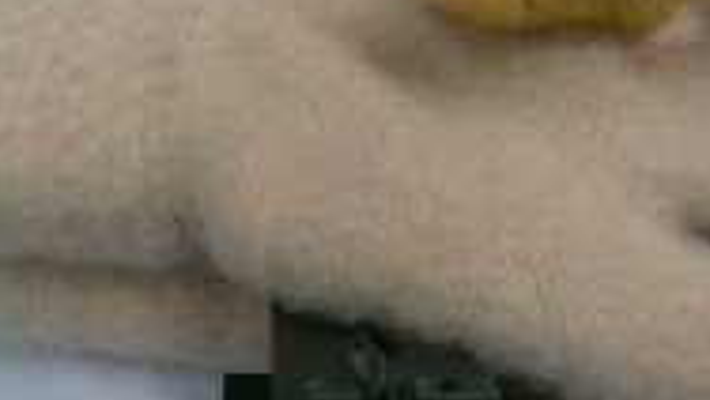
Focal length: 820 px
camera distance the surface at (28, 296) minus the surface at (659, 375) (millimeters) = 26
the surface at (92, 50) distance from viewpoint (millimeters) = 90
the surface at (145, 130) depth from viewpoint (millimeters) = 88
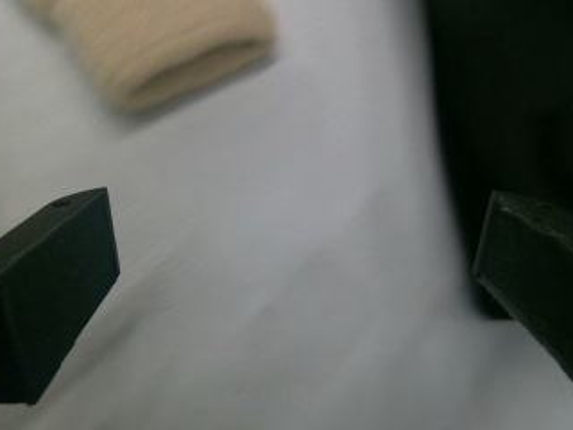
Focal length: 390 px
camera distance the surface at (230, 106) minus the surface at (206, 287) (millimeters) = 30
the surface at (385, 300) distance from viewpoint (millimeters) = 125
the surface at (2, 369) depth from viewpoint (millimeters) = 59
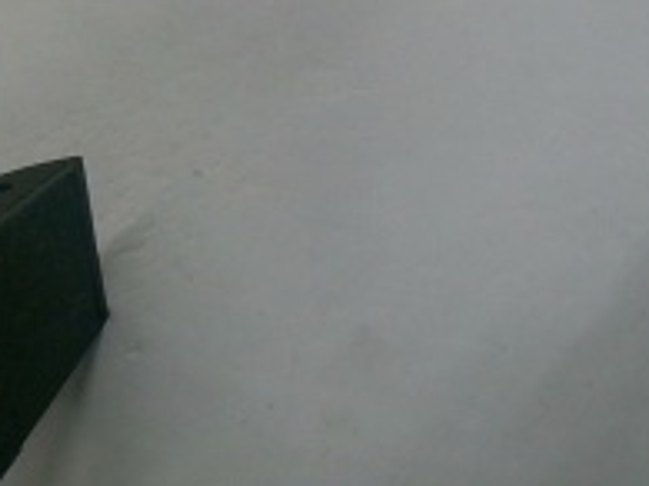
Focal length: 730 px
the surface at (121, 118) distance from viewpoint (millimeters) = 113
the surface at (587, 421) depth from viewpoint (millimeters) = 92
